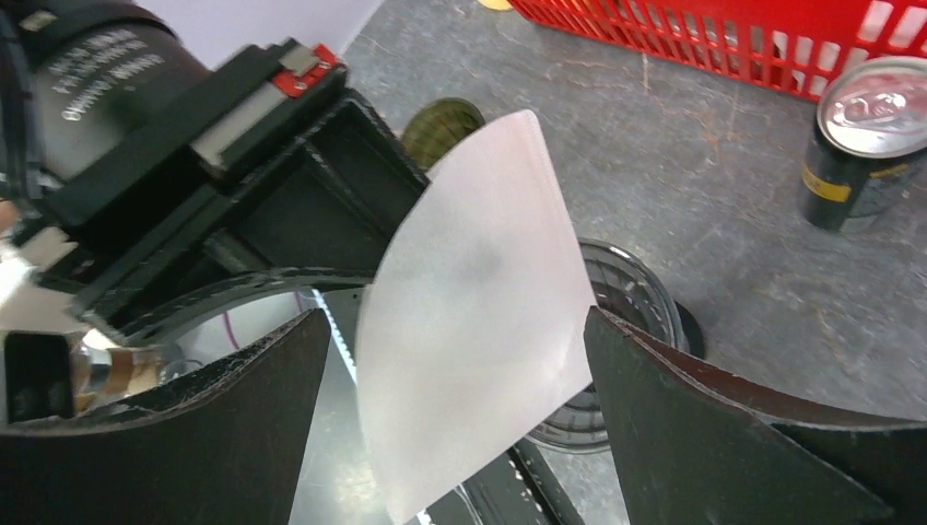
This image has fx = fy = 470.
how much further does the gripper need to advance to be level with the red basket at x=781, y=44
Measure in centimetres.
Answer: 22.8 centimetres
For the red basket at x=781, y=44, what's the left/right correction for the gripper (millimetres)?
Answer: 217 millimetres right
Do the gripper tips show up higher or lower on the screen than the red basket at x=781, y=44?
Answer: Lower
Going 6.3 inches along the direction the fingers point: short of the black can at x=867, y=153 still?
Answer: No
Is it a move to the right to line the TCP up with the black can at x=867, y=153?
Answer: Yes
